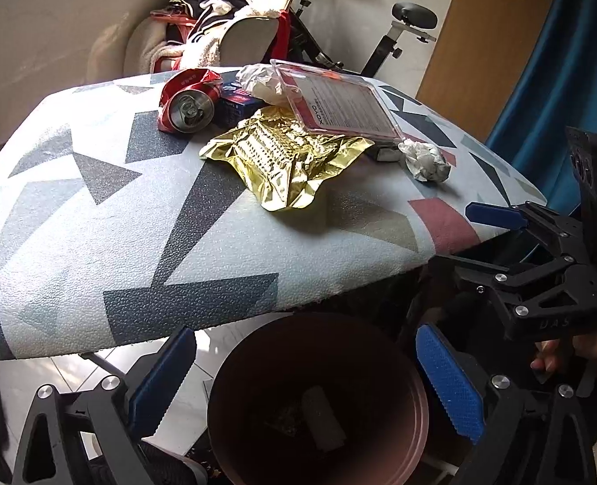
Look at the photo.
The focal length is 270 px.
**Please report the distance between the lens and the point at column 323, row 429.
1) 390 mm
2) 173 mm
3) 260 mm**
1) 390 mm

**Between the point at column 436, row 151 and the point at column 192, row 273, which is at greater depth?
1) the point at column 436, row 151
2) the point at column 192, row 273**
1) the point at column 436, row 151

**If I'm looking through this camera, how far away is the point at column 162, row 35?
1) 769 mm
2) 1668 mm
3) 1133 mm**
1) 769 mm

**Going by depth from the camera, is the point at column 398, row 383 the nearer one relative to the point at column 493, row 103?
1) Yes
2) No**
1) Yes

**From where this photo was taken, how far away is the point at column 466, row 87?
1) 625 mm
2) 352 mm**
1) 625 mm

